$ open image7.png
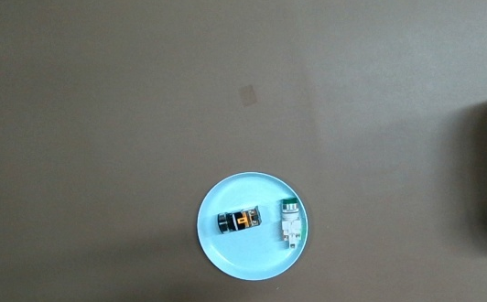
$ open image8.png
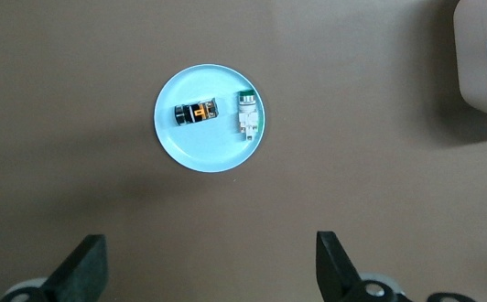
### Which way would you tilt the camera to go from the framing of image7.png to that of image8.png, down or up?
Down.

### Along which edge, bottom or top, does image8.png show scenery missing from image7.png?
Bottom.

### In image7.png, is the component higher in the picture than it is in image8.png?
No.

